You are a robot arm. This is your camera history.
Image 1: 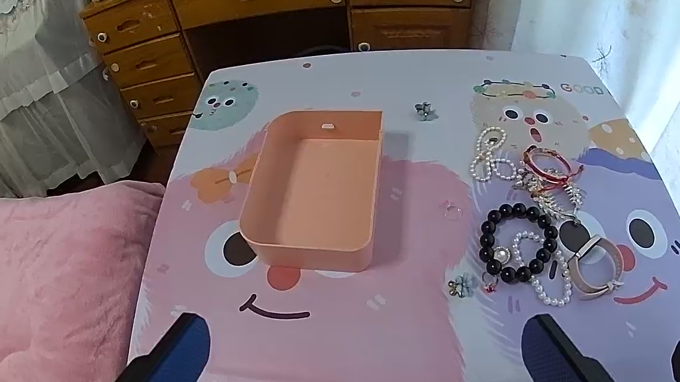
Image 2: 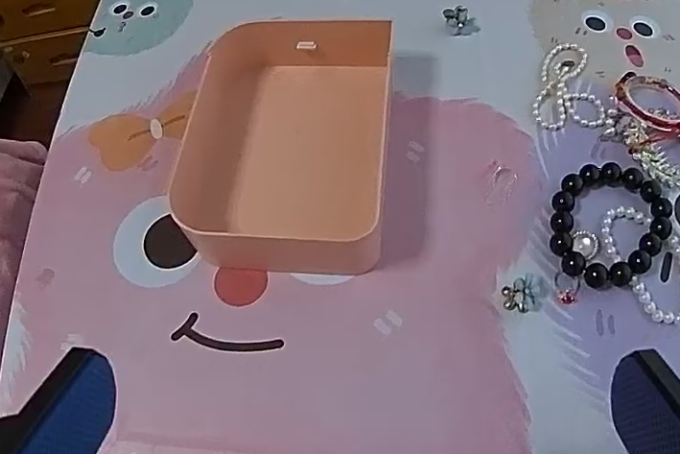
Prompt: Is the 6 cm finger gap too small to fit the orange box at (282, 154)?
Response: Yes

